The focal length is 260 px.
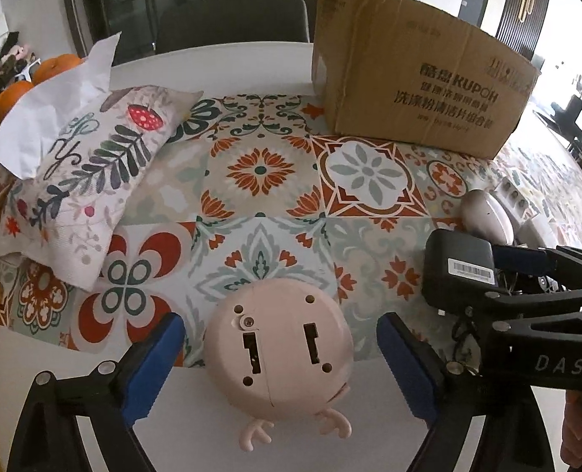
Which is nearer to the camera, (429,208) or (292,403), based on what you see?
(292,403)

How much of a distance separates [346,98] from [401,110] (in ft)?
0.19

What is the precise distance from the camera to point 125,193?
0.505 feet

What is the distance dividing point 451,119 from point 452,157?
50 mm

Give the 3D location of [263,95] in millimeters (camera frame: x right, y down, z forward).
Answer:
(-32, -174, 283)

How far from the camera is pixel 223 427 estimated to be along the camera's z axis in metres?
0.11

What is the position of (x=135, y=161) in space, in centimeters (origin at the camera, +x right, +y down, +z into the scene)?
(-11.9, -5.9, 16.6)

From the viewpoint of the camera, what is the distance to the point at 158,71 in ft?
1.15

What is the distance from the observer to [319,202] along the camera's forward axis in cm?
19.1

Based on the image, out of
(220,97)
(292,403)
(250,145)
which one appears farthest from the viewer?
(220,97)

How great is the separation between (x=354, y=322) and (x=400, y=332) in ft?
0.18

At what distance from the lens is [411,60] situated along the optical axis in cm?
16.9

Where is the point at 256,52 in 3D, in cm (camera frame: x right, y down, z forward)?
(-6.1, -34.3, 39.0)

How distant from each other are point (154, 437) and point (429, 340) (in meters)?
0.18

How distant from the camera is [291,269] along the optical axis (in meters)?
0.16

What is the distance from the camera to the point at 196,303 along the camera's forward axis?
14.4 cm

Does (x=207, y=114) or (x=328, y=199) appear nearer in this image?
(x=328, y=199)

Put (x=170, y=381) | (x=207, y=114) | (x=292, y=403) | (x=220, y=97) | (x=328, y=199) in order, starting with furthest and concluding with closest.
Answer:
1. (x=220, y=97)
2. (x=207, y=114)
3. (x=328, y=199)
4. (x=170, y=381)
5. (x=292, y=403)

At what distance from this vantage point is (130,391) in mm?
57

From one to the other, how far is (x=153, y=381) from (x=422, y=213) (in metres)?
0.21

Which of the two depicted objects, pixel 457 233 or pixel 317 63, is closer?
pixel 457 233

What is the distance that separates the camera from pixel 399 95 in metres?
0.20

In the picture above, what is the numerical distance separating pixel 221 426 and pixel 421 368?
0.11 m
